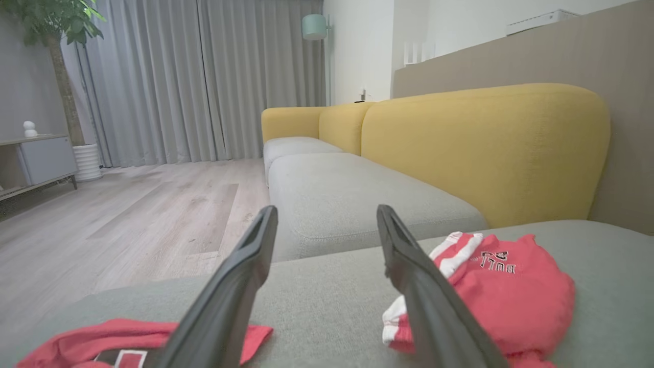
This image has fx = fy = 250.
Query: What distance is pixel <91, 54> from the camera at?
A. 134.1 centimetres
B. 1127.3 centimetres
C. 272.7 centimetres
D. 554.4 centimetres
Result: C. 272.7 centimetres
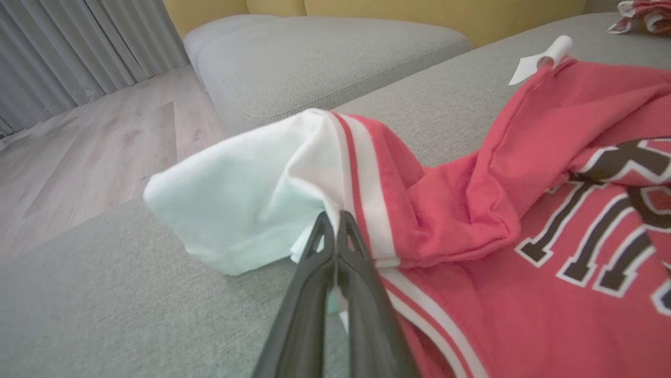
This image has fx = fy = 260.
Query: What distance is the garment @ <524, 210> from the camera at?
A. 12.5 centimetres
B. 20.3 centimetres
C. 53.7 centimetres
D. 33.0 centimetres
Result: A. 12.5 centimetres
